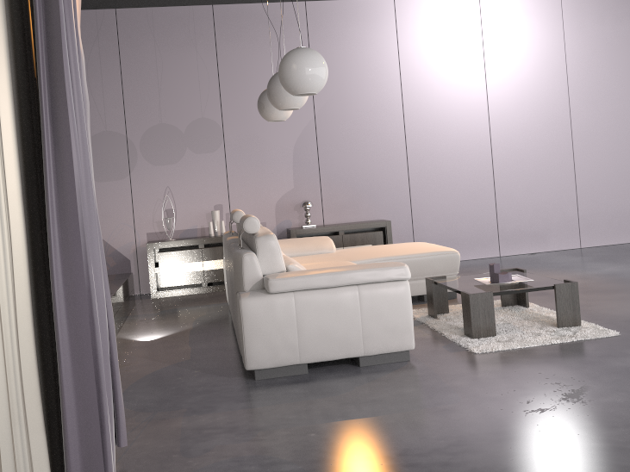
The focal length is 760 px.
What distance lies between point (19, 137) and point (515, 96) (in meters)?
7.05

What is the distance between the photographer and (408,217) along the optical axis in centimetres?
850

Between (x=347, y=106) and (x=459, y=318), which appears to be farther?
(x=347, y=106)

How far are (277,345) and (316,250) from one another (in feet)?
8.27

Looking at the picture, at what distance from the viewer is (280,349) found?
13.4ft

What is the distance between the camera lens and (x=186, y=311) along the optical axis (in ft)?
22.0

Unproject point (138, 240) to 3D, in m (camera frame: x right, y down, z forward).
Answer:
(-1.85, 0.05, 8.08)

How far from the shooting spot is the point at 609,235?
349 inches

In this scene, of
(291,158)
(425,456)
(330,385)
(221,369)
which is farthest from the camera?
(291,158)

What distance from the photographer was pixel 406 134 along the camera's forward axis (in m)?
8.44

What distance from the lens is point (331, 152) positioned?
328 inches

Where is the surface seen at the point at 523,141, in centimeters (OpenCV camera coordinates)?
(240, -108, 865)

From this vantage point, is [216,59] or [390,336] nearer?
[390,336]

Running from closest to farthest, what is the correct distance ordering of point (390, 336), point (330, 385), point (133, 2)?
point (330, 385) < point (390, 336) < point (133, 2)

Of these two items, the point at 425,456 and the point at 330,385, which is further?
the point at 330,385

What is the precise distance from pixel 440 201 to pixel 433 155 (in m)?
0.53

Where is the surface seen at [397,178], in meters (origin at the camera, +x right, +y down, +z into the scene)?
(0.92, -0.64, 8.45)

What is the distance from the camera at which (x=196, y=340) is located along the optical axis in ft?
17.6

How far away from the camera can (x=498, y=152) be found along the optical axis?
8.61 meters

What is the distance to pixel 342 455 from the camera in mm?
2882

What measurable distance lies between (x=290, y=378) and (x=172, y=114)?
4677mm

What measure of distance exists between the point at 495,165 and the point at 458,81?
1046 millimetres

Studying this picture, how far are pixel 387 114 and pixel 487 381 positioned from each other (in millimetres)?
5151
